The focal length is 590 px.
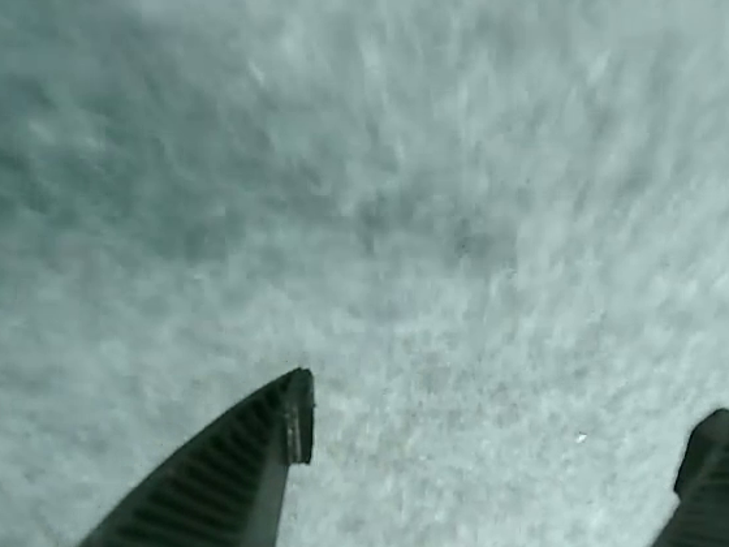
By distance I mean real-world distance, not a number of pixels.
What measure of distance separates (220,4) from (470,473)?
0.143 m

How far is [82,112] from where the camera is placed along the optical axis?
0.144 metres

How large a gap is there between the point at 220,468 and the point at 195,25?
0.101m

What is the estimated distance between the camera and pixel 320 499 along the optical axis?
177 mm

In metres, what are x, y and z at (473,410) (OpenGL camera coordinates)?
(0.031, -0.040, -0.169)

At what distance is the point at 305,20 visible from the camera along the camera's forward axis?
138 millimetres

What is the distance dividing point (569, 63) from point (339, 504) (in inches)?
5.43

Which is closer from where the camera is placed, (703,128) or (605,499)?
(703,128)

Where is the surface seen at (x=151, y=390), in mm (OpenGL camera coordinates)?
(-60, -33, -166)

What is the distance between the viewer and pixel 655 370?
0.542 ft

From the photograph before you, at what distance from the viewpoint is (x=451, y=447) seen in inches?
6.79

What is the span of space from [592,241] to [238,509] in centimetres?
11.2

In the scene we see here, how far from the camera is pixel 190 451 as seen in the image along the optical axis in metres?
0.096

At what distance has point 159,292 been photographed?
0.518 ft

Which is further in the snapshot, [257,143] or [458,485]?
[458,485]

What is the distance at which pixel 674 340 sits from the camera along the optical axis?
0.163m

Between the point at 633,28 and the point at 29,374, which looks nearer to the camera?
the point at 633,28

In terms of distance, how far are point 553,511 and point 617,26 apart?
0.448 ft

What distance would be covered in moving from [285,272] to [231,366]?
0.105 feet

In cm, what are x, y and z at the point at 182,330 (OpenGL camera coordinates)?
(-5.0, -1.6, -16.1)

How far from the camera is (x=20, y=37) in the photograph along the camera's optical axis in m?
0.139
